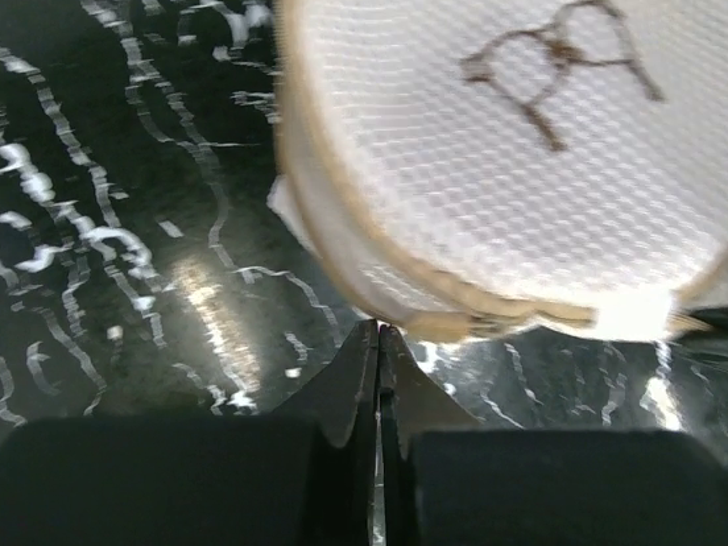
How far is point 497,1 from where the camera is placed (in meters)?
0.145

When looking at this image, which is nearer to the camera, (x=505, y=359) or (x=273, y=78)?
(x=273, y=78)

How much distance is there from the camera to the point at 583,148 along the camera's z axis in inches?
5.34

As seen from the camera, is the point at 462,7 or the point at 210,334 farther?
the point at 210,334

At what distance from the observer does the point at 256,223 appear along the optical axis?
0.257m

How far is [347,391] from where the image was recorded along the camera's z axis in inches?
3.62

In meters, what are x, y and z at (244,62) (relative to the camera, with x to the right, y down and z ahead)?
(-0.055, -0.098, 0.240)

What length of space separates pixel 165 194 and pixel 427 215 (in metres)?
0.166

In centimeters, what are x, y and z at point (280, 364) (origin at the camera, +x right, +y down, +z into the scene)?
(-4.4, 4.8, 27.4)

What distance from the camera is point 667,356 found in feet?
0.998

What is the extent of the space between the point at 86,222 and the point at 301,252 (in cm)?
10.1

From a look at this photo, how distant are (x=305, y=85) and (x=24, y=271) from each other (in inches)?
7.49

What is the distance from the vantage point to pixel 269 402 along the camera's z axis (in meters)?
0.277

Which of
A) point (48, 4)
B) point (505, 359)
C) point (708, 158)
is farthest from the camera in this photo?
point (505, 359)

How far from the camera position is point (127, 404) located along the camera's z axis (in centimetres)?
26.7

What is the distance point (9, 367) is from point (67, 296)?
46 mm

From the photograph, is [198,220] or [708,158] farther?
[198,220]

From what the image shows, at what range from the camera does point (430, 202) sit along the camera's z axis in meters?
0.127

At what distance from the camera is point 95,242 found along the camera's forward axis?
249 mm

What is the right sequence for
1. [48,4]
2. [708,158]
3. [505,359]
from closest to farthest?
[708,158] < [48,4] < [505,359]

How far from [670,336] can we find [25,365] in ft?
0.914

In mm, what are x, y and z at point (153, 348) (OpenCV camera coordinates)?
(-106, 38, 263)

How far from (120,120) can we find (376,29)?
15.2cm
